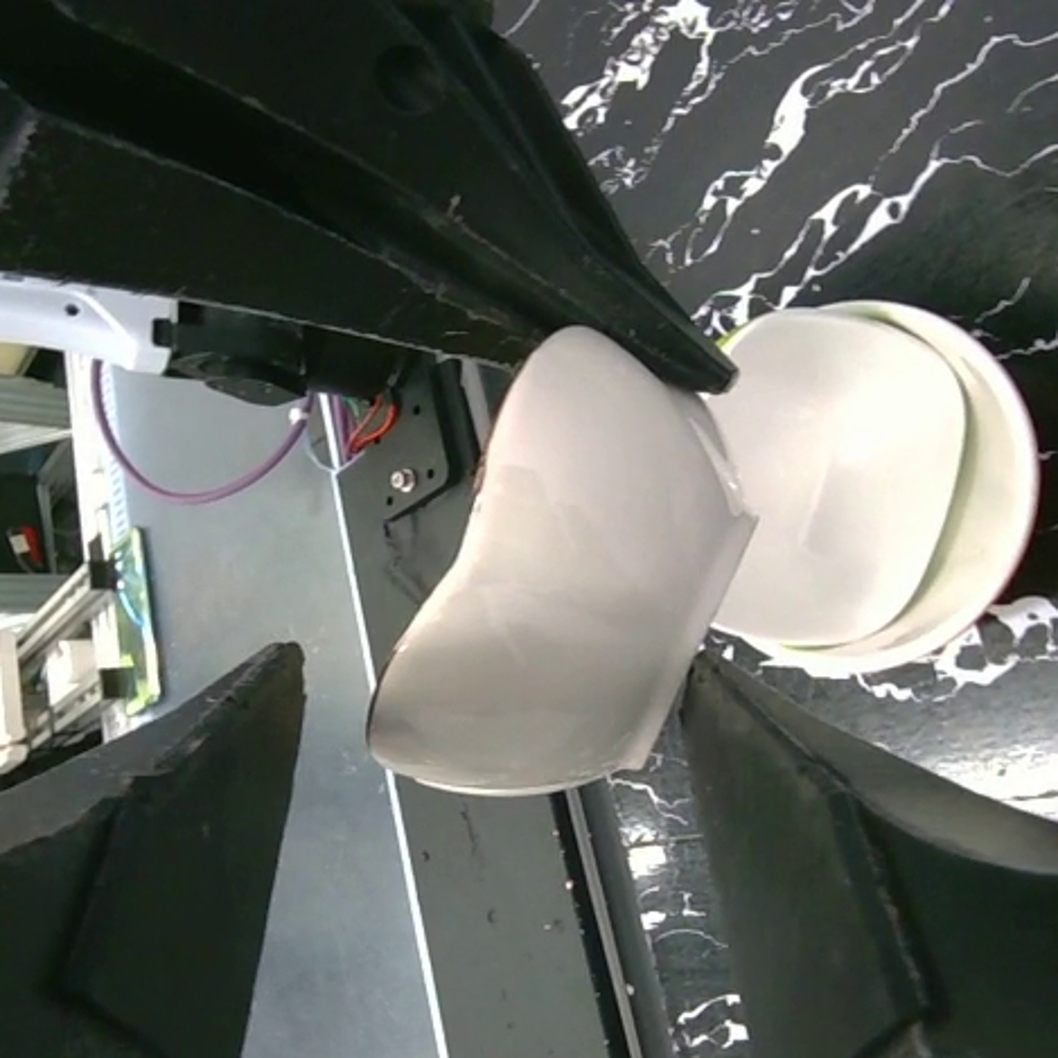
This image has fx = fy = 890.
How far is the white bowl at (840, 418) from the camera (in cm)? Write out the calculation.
Real size ≈ 10.0 cm
Opposite edges: (835, 314), (835, 644)
Size in the image = 644 − 314 = 330 px
Distance from the camera = focal length × real size ÷ size in the image = 890 × 10.0 ÷ 330 = 27.0 cm
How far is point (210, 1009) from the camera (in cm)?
10.2
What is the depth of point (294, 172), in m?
0.12
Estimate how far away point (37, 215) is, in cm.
10.1
